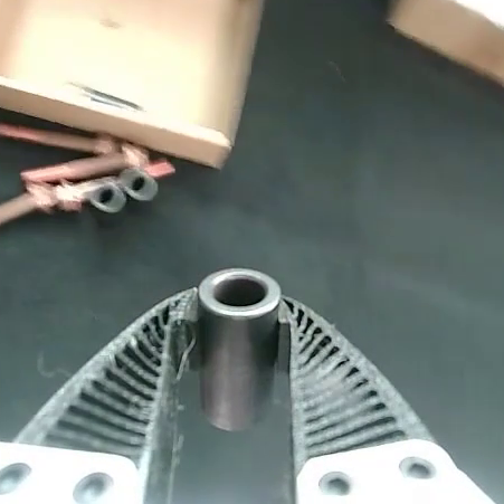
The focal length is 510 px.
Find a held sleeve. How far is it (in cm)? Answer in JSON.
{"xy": [238, 371], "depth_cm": 12.3}
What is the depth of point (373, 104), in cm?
41.2
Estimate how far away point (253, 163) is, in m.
0.371
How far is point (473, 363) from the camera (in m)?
0.373
